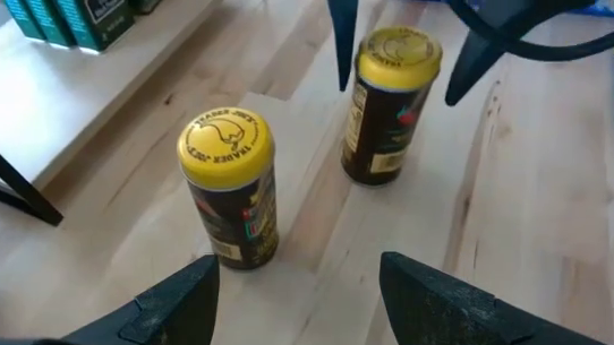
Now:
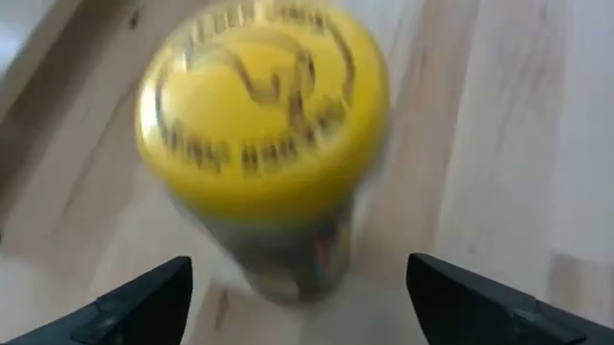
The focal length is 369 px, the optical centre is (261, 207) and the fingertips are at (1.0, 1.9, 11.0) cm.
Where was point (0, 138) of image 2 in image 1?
[74, 162]
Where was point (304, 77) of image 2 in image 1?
[240, 136]
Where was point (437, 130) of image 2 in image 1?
[340, 186]
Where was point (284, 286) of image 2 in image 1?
[233, 252]
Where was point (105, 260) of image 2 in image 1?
[126, 241]
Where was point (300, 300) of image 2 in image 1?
[243, 267]
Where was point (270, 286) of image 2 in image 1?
[226, 249]
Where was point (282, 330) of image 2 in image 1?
[231, 288]
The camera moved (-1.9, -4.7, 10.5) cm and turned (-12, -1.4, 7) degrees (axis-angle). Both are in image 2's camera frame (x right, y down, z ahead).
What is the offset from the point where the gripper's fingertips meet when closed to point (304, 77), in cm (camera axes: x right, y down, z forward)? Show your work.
Same point in image 1: (240, 136)
Lens distortion: small
Without the rotation = (240, 136) rotated by (12, 1.4, -7) degrees = (234, 54)
Parallax in x = 234 - 304 = -70 px
Pixels from centre = 234 - 261 = -27 px
Depth = (focal length * move right - pixels from centre * move ahead) / parallax = (369 * (-1.9) - (-27) * 10.5) / (-70) = (-701.1 - (-283.5)) / (-70) = -417.6 / (-70) = 6.0 cm
Right of the camera = (x - centre x) * depth / focal length = (304 - 261) * 6.0 / 369 = 0.7 cm
Down from the camera = (y - centre y) * depth / focal length = (77 - 207) * 6.0 / 369 = -2.1 cm
Offset = (right, down, depth) - fingertips = (0.7, -2.1, 6.0) - (1.0, 1.9, 11.0) = (-0.3, -4.0, -5.0) cm
Between the fingers? no
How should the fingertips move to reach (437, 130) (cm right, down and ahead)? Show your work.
Same point in image 1: (340, 186)
Lens distortion: small
Without the rotation = (340, 186) rotated by (12, 1.4, -7) degrees = (345, 96)
Parallax in x = 345 - 437 = -92 px
Pixels from centre = 345 - 261 = 84 px
Depth = (focal length * move right - pixels from centre * move ahead) / parallax = (369 * (-1.9) - 84 * 10.5) / (-92) = (-701.1 - 882) / (-92) = -1583.1 / (-92) = 17.2 cm
Right of the camera = (x - centre x) * depth / focal length = (437 - 261) * 17.2 / 369 = 8.2 cm
Down from the camera = (y - centre y) * depth / focal length = (130 - 207) * 17.2 / 369 = -3.6 cm
Offset = (right, down, depth) - fingertips = (8.2, -3.6, 17.2) - (1.0, 1.9, 11.0) = (7.2, -5.5, 6.2) cm
Between the fingers? no
